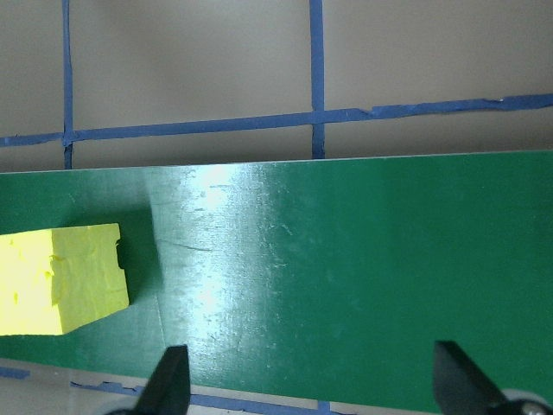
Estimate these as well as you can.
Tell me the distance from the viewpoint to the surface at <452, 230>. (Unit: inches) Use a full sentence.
The distance between the lens and the surface at <452, 230> is 9.1 in.
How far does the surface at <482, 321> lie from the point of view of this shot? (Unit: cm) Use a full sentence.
The depth of the surface at <482, 321> is 22.3 cm.
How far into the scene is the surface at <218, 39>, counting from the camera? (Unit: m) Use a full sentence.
The distance from the camera to the surface at <218, 39> is 0.340 m.
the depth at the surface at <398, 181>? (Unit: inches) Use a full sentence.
From where the picture was taken, the surface at <398, 181> is about 9.4 in away.
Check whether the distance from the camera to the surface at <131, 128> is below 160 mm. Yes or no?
No
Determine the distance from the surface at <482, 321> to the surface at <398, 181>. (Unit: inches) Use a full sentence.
The surface at <482, 321> and the surface at <398, 181> sit about 3.6 in from each other.
